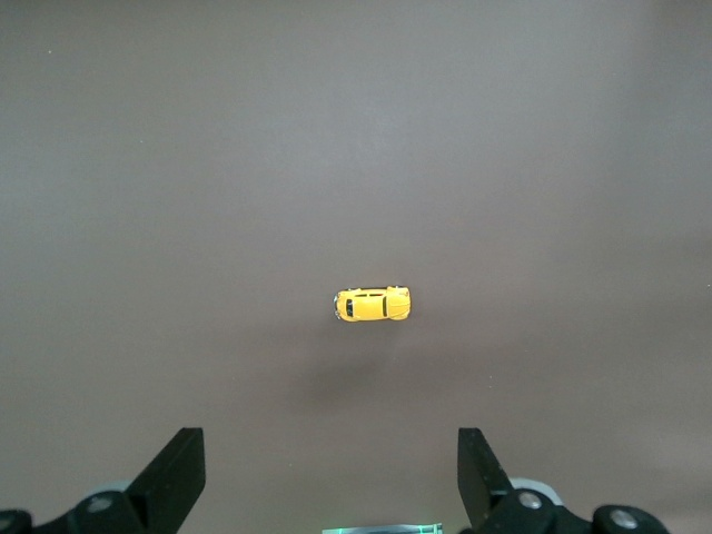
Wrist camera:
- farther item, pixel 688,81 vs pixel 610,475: pixel 610,475
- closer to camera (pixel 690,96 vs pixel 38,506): pixel 690,96
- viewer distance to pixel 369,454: 26.6 inches
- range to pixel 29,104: 23.8 inches
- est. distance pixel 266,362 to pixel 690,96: 27.8 inches
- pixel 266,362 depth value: 25.8 inches
